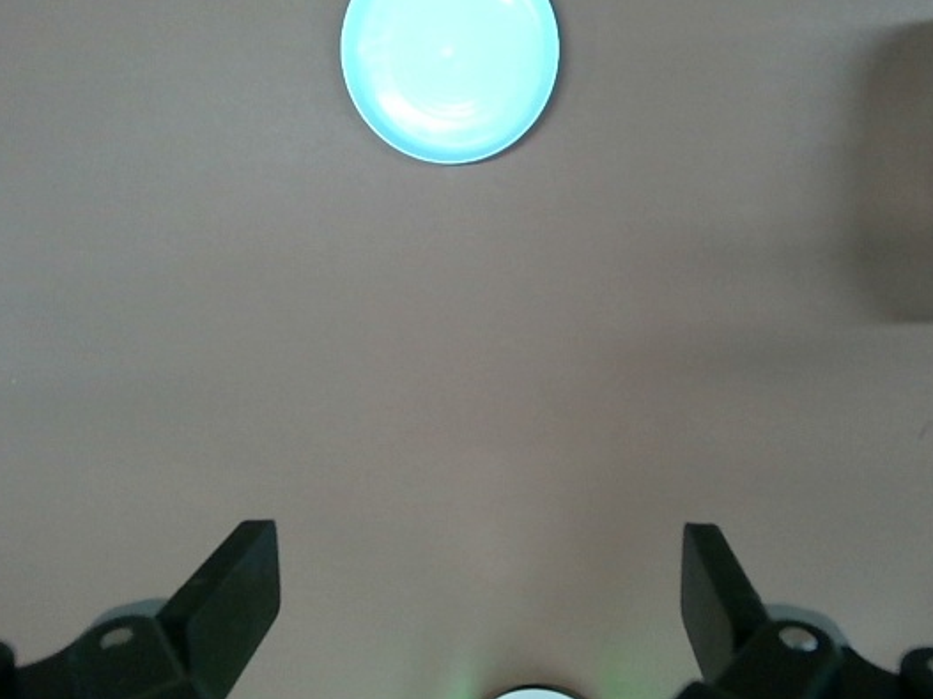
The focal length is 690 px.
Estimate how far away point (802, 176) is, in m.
0.596
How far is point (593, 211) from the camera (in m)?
0.612
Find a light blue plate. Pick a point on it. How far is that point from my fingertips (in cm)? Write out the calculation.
Where the fingertips would meet: at (479, 562), depth ≈ 16.4 cm
Light blue plate: at (452, 38), depth ≈ 58.5 cm
Ahead = object depth − fingertip depth = 58.5 − 16.4 = 42.1 cm
Right of the fingertips ≈ -5.0 cm
Down from the fingertips ≈ -28.9 cm
Straight-line distance = √(ahead² + right² + down²) = √(42.1² + (-5.0)² + (-28.9)²) = 51.3 cm
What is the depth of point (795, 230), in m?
0.605
